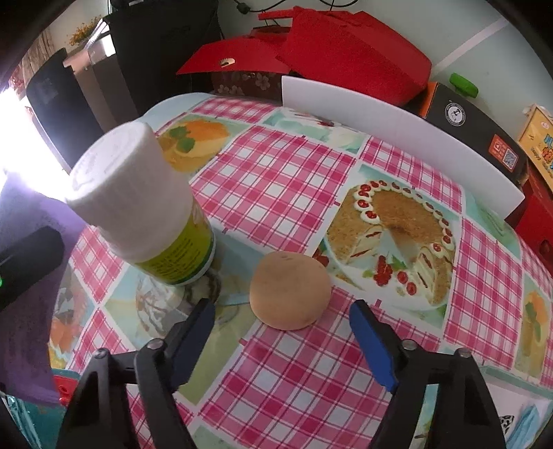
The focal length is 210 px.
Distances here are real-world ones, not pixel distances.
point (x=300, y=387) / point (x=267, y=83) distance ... 52.9 cm
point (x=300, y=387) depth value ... 10.5 cm
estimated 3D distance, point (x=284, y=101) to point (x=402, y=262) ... 29.3 cm
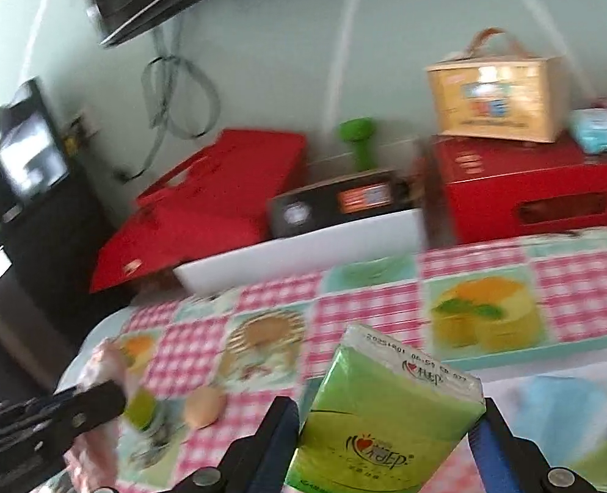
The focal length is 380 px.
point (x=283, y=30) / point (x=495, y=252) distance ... 58.3 cm
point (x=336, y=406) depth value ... 10.1 cm
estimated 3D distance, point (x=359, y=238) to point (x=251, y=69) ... 46.4 cm
